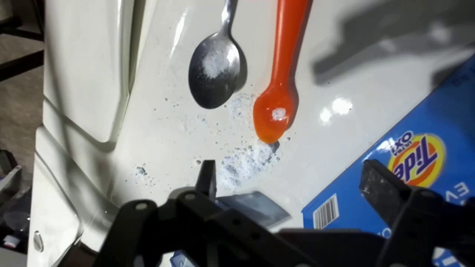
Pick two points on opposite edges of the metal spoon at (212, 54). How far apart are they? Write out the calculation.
Physical size ≈ 3.6 cm
Edges: (193, 54), (238, 54)
Apparent size = 238 − 193 = 45 px
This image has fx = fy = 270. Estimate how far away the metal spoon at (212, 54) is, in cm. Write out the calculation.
Depth = focal length × physical size / apparent size = 270 × 3.6 / 45 = 21.6 cm
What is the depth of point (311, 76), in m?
0.218
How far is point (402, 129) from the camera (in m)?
0.227
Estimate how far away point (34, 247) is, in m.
0.616
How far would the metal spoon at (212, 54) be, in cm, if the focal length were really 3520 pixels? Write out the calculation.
Depth = focal length × physical size / apparent size = 3520 × 3.6 / 45 = 281.6 cm
